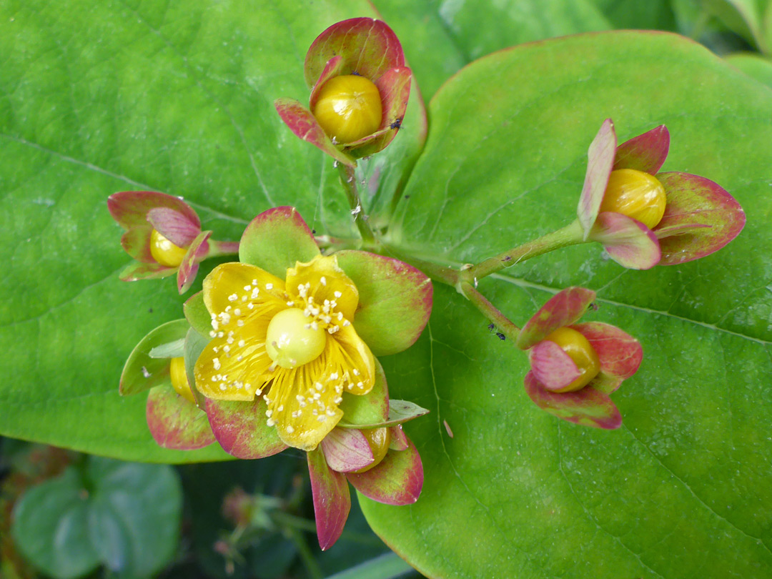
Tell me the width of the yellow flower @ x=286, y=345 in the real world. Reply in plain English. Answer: The yellow flower @ x=286, y=345 has a width of 2.0 cm.
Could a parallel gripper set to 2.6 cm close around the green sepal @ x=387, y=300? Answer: yes
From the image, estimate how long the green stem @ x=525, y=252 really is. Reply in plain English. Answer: Based on the photo, the length of the green stem @ x=525, y=252 is estimated at 1.4 cm.
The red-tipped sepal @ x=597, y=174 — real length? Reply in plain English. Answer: In real life, the red-tipped sepal @ x=597, y=174 is about 1.3 cm long.
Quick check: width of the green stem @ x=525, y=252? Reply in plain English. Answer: For the green stem @ x=525, y=252, the width is 0.2 cm.
